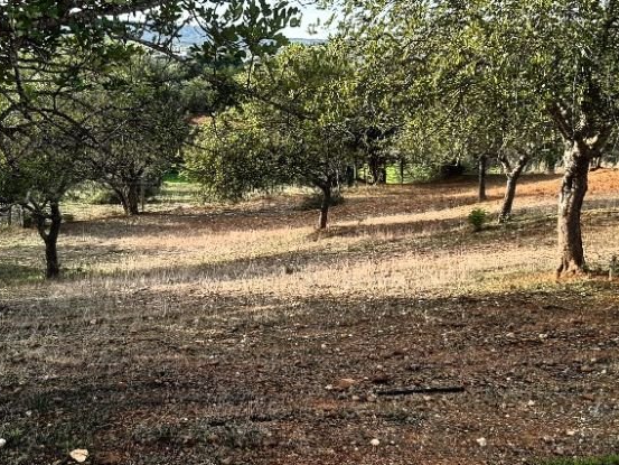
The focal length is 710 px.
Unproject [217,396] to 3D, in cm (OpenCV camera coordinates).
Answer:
(-86, 154, 663)

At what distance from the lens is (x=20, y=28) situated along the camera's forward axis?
13.1 feet

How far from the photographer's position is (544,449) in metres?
5.44

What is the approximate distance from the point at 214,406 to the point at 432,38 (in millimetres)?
6471

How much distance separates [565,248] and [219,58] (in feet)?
31.9

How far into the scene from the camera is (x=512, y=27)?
918cm

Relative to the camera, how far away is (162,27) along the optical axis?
5152mm

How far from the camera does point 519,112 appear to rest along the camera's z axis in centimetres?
1039

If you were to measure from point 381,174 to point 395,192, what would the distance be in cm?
816

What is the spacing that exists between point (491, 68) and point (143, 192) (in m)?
34.0

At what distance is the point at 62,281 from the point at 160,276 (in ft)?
8.28

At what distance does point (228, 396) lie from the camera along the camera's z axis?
6.63m

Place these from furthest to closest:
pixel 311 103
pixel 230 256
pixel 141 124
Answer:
1. pixel 230 256
2. pixel 311 103
3. pixel 141 124

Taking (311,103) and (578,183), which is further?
(578,183)

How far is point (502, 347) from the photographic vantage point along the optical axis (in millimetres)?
8652

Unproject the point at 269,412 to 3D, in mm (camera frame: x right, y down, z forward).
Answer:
(-350, 1554, 6113)

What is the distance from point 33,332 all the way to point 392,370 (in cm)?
522

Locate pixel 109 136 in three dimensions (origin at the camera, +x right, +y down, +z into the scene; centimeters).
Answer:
(-157, -75, 545)

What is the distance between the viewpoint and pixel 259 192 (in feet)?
151

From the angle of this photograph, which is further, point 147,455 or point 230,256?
point 230,256

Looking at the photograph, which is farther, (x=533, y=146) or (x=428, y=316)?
(x=533, y=146)

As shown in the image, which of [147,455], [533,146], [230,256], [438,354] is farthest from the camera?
[230,256]

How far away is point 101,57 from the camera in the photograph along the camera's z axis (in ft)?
16.2
